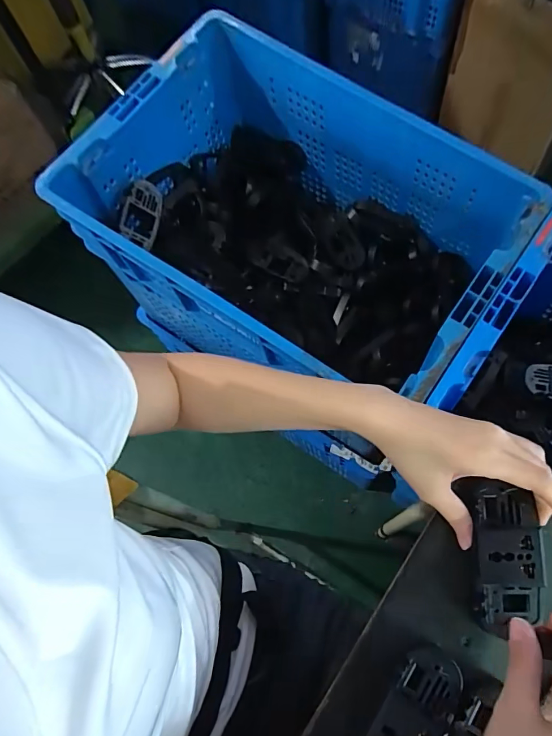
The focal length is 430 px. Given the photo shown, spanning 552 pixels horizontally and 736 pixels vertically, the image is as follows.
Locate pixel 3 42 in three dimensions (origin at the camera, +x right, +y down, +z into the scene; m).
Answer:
(-0.596, -0.690, 1.338)

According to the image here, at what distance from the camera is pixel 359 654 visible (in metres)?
0.26

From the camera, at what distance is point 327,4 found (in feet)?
4.61

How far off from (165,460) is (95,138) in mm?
624

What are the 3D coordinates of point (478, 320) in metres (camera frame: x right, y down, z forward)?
(0.256, -0.047, 0.523)

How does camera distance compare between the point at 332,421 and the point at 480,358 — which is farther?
the point at 480,358

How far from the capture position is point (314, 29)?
149.4 centimetres

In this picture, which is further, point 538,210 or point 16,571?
point 538,210

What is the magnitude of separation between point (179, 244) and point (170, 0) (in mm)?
1304

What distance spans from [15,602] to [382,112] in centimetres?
72.7

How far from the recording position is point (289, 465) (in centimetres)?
106.8

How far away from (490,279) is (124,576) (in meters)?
0.53

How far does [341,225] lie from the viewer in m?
0.85

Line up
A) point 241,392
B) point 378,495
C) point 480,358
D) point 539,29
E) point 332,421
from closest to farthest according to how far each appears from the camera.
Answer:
1. point 332,421
2. point 241,392
3. point 480,358
4. point 378,495
5. point 539,29

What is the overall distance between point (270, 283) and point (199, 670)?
616 millimetres

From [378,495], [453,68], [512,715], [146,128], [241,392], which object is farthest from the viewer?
[453,68]

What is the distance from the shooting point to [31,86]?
1370 mm

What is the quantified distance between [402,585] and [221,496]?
0.81 m

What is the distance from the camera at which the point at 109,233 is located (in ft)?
2.11

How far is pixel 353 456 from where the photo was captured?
0.75m

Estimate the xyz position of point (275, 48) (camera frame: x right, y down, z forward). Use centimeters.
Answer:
(1.8, -43.2, 77.1)

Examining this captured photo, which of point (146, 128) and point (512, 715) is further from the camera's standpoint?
point (146, 128)

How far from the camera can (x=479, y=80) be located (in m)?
1.28
